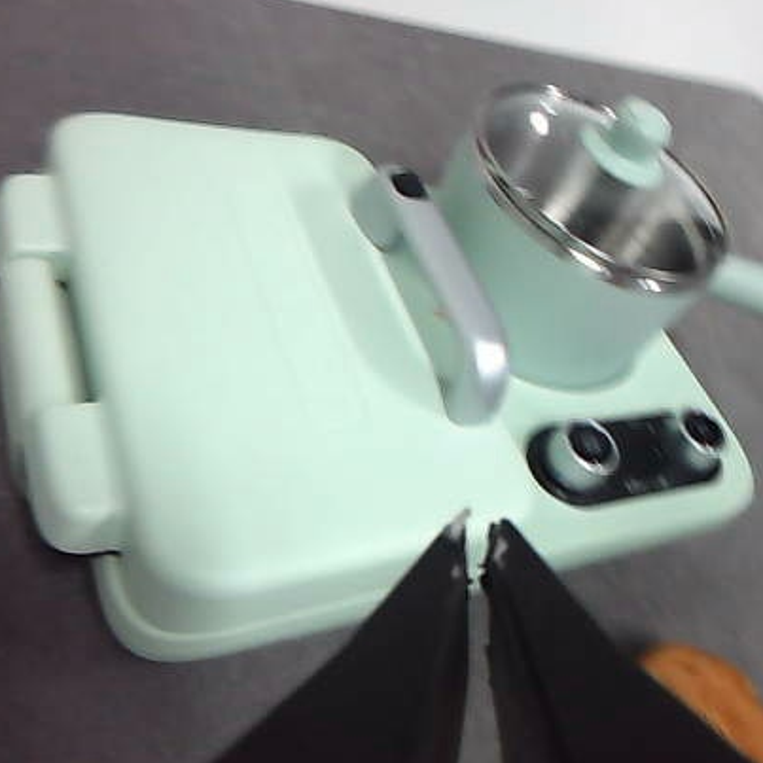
The gripper tips — how far from the knob at column 584, row 455? [m]
=> 0.298 metres
Is the lid at column 587, row 177 within a radius of 0.19 metres around the gripper fingertips? (Y/N)
=> N
